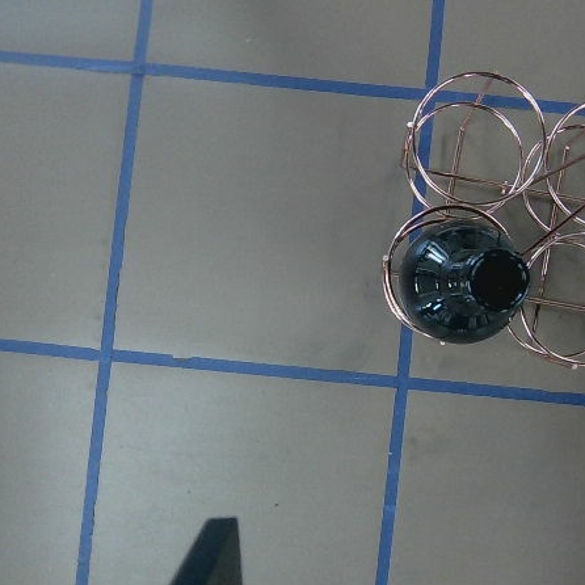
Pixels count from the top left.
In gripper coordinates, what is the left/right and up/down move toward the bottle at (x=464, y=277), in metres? 0.024 right, then 0.061 up
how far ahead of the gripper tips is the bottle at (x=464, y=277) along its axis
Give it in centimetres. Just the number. 9.4
